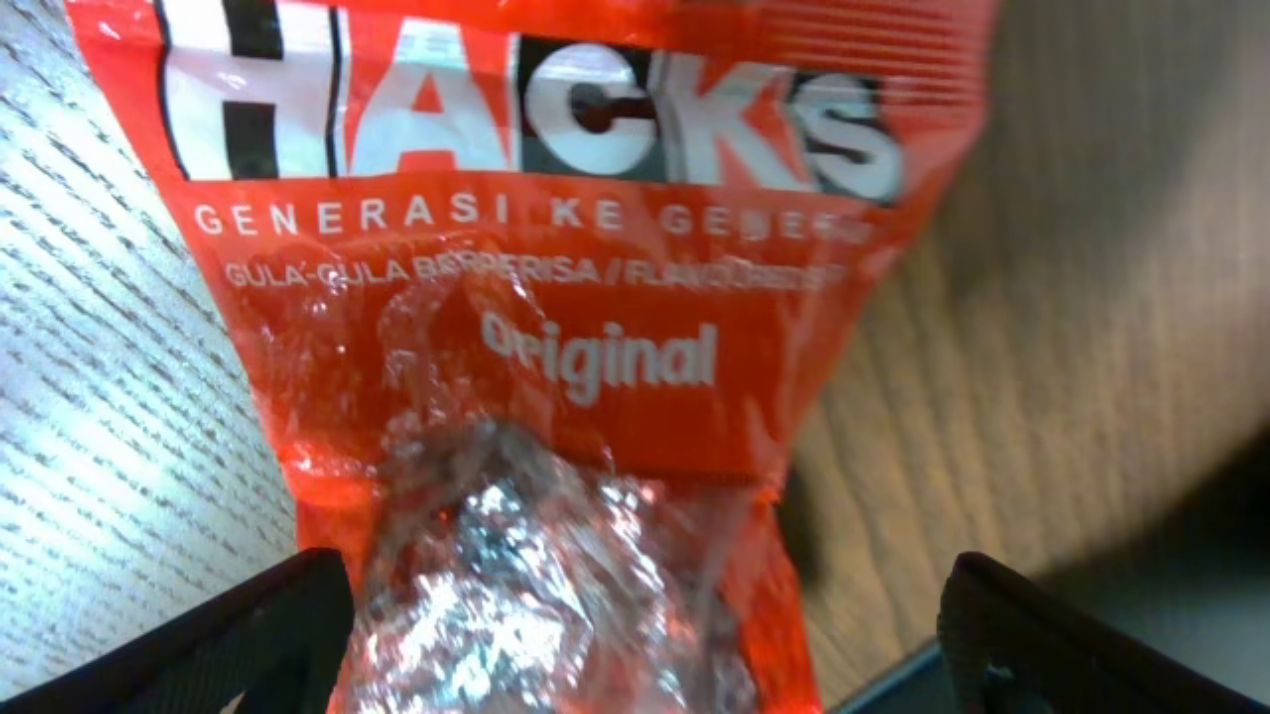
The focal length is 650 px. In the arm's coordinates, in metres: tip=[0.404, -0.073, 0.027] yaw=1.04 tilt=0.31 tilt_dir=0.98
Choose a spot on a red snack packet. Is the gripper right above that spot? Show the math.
Red snack packet: at (548, 215)
Where the gripper would land: (624, 563)
Gap right in the picture ≈ -0.008 m
Gap up in the picture ≈ 0.053 m
Picture right, in the arm's axes = (cos(yaw), sin(yaw)) = (cos(1.04), sin(1.04)) = (0.506, 0.862)
Picture up, in the arm's axes = (-sin(yaw), cos(yaw)) = (-0.862, 0.506)
Move = gap right * picture right + gap up * picture up = -0.008 * (0.506, 0.862) + 0.053 * (-0.862, 0.506) = (-0.050, 0.020) m
Goal = tip + move = (0.404, -0.073) + (-0.050, 0.020) = (0.354, -0.053) m
Distance to move = sqrt((-0.050)^2 + 0.020^2) = 0.054 m
Lined up (within 0.02 m)? 0.054 >= 0.02, so no
